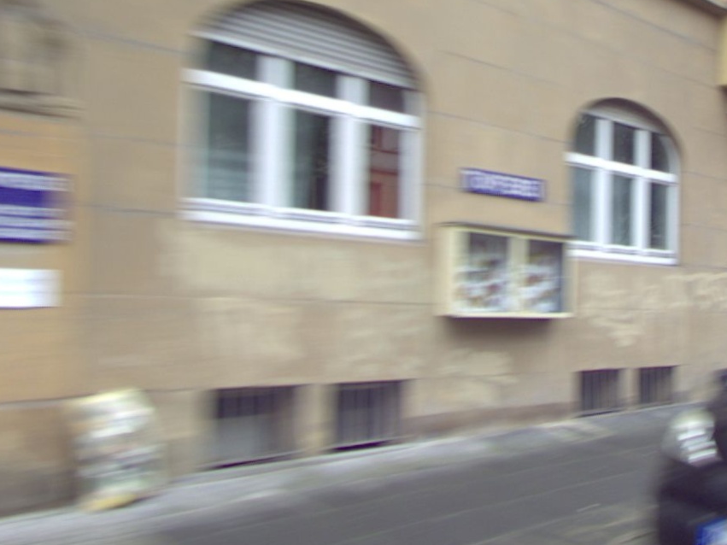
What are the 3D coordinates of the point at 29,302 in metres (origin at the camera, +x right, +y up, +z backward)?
(-1.93, -0.18, -5.36)

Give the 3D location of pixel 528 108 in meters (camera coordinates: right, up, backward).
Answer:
(1.58, 1.52, -8.02)

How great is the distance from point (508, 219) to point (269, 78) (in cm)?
258

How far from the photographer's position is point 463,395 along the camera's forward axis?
295 inches

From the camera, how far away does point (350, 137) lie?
23.1 ft

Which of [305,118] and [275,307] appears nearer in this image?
[275,307]

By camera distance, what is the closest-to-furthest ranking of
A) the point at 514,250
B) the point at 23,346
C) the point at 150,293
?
the point at 23,346
the point at 150,293
the point at 514,250

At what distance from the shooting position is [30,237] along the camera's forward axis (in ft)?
17.5

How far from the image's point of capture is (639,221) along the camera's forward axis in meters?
9.27

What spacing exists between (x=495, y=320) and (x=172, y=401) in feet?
10.0

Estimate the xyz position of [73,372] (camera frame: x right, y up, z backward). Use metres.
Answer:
(-1.77, -0.61, -5.64)

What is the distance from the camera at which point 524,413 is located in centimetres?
793

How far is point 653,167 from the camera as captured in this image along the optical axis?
939cm

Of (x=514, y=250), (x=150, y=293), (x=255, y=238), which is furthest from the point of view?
(x=514, y=250)

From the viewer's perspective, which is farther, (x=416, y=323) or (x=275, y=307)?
(x=416, y=323)

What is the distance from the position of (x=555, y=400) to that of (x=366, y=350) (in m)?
2.33

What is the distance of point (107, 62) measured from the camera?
581cm

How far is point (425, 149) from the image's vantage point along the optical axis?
7.41m

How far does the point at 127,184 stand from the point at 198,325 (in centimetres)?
101

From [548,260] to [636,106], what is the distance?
235 cm

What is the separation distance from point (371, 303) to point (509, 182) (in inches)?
74.4

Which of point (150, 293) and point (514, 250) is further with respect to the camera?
point (514, 250)

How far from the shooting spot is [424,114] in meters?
7.41
